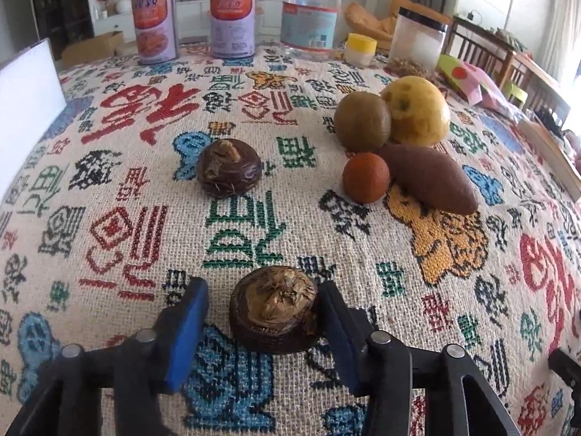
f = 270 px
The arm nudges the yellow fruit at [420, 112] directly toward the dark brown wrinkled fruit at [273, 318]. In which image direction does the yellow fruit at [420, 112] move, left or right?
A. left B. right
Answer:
A
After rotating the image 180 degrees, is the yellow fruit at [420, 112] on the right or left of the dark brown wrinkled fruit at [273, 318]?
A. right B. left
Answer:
B
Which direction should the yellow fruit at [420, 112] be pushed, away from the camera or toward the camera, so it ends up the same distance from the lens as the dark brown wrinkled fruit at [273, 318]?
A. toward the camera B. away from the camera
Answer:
A
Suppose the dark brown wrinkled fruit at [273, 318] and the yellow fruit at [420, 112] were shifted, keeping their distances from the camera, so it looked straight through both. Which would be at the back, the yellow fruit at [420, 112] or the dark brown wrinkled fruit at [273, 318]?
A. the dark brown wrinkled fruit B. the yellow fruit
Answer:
B
